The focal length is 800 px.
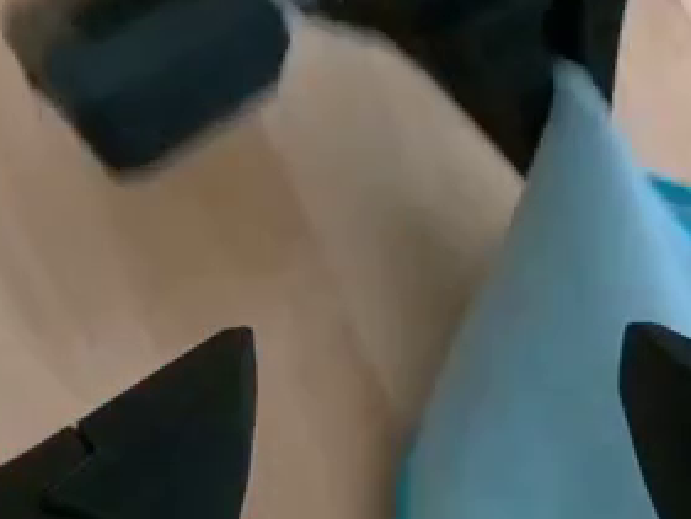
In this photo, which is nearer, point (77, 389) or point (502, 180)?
point (77, 389)

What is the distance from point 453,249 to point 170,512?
0.154m

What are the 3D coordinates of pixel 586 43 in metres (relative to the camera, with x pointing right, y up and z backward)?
(0.051, 0.046, -0.166)

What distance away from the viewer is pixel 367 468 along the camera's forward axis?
0.190m

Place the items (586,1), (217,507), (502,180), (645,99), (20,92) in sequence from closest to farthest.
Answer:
(217,507) < (586,1) < (20,92) < (502,180) < (645,99)

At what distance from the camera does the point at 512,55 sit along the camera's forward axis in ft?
0.517

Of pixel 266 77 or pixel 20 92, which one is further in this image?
pixel 20 92

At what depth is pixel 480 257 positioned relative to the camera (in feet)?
0.731

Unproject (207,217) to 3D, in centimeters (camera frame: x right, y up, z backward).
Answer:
(-3.3, 1.0, -19.3)

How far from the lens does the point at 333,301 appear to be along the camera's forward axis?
20.0cm

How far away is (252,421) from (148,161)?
0.040 metres

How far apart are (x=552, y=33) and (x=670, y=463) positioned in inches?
4.11

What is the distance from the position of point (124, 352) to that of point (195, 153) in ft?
0.171

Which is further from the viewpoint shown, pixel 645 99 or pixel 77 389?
pixel 645 99

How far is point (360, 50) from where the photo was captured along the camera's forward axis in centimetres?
22.7

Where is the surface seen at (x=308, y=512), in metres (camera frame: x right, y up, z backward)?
(-0.008, -0.057, -0.182)

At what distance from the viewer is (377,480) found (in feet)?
0.626

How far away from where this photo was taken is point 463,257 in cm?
22.0

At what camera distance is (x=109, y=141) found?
111mm

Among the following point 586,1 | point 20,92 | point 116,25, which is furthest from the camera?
point 20,92

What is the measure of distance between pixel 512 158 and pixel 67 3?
0.364 ft

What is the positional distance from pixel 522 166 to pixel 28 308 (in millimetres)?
115

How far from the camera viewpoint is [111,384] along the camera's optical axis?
0.173 metres
